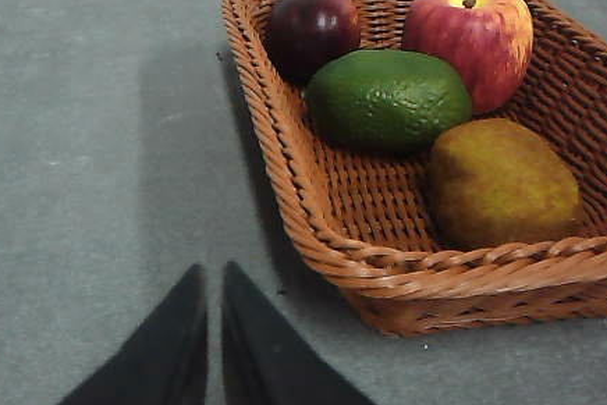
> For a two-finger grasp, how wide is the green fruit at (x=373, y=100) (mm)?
54 mm
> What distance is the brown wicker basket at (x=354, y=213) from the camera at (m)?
0.305 m
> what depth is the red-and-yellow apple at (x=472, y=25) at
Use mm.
340 mm
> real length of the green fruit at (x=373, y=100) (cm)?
8.4 cm
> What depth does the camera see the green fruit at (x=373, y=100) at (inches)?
12.5 in
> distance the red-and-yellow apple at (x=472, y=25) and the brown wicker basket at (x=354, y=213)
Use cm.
12.4 cm
